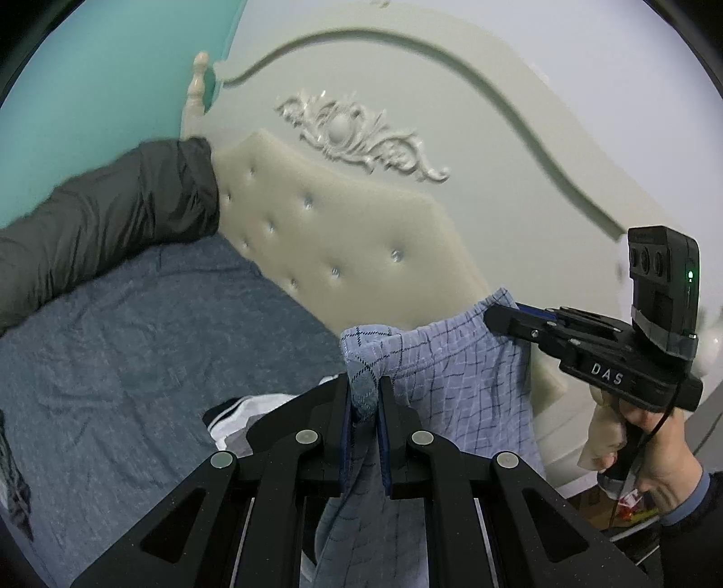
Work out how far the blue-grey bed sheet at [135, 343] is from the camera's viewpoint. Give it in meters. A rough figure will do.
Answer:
approx. 0.43m
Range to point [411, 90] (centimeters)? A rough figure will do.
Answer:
approx. 29cm
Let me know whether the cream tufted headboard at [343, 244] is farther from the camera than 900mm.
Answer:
no
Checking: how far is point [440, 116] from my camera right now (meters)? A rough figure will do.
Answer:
approx. 0.29m
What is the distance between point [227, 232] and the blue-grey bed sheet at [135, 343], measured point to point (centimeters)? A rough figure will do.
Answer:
approx. 39cm
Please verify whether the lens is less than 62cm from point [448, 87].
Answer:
yes
